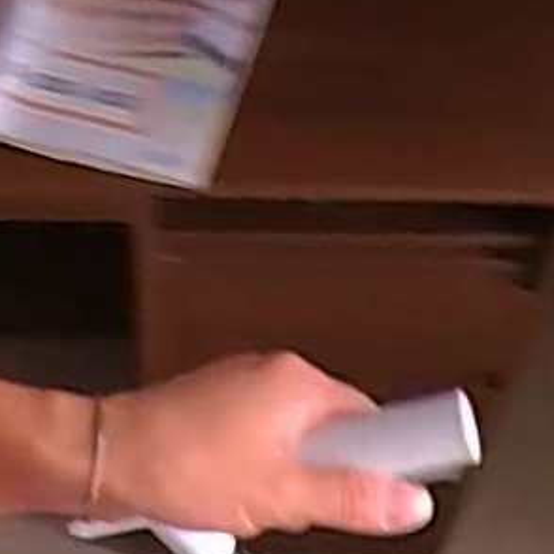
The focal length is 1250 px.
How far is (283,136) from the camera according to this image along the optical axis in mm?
860

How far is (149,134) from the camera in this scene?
0.819 meters

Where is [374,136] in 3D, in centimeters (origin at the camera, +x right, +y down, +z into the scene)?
(6.6, -9.5, 86.5)

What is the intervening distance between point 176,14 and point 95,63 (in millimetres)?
78

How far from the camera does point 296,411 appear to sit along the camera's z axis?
419mm

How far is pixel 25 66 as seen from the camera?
838mm

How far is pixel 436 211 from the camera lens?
3.125 feet

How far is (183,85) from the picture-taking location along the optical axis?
0.850 meters

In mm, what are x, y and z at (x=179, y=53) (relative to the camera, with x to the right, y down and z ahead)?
(-67, -152, 866)

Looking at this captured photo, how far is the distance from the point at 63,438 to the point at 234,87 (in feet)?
1.648

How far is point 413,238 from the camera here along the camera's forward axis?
0.973 metres

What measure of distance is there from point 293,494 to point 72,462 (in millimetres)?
72

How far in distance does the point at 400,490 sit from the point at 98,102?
0.479 metres

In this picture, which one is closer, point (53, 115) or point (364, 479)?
point (364, 479)

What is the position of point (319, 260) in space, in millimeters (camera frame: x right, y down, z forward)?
(33, -12, 990)

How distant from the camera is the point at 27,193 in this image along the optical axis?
2.718ft

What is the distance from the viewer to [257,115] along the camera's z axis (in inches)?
34.65

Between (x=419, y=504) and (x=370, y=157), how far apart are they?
0.458m

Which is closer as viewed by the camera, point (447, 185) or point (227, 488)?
point (227, 488)

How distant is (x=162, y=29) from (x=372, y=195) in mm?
191
